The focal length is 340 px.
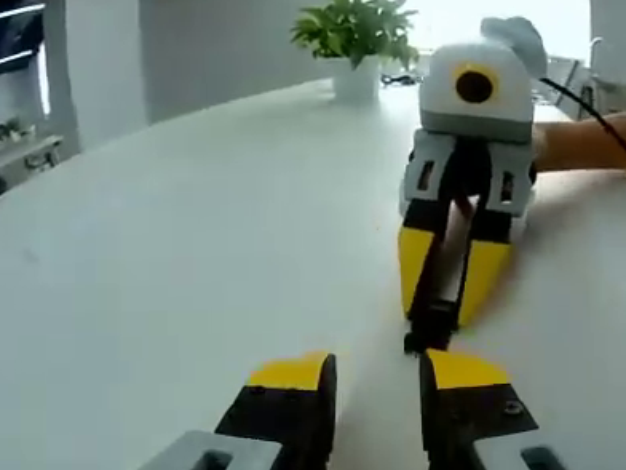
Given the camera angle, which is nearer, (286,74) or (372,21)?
(372,21)

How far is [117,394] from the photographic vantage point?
14.9 centimetres

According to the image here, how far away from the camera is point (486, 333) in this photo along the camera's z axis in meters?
0.159

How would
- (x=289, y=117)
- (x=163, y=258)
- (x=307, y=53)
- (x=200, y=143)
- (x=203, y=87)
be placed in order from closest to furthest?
(x=163, y=258) < (x=200, y=143) < (x=289, y=117) < (x=307, y=53) < (x=203, y=87)

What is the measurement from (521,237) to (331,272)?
0.150m

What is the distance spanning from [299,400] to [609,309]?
0.616 ft

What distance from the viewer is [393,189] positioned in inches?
13.25

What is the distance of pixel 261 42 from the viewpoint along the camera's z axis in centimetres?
247.7

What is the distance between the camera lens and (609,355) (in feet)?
0.387

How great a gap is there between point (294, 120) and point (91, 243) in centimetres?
53.9

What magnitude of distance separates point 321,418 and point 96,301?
0.219 m

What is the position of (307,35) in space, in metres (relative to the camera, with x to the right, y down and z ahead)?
(-0.036, -0.599, 0.908)

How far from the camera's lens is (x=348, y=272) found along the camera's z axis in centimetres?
22.7

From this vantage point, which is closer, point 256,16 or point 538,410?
point 538,410

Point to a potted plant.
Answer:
[356,35]

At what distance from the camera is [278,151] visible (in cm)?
51.4

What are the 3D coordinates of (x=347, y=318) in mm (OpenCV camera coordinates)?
(18, 48, 189)

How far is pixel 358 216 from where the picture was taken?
0.293 m
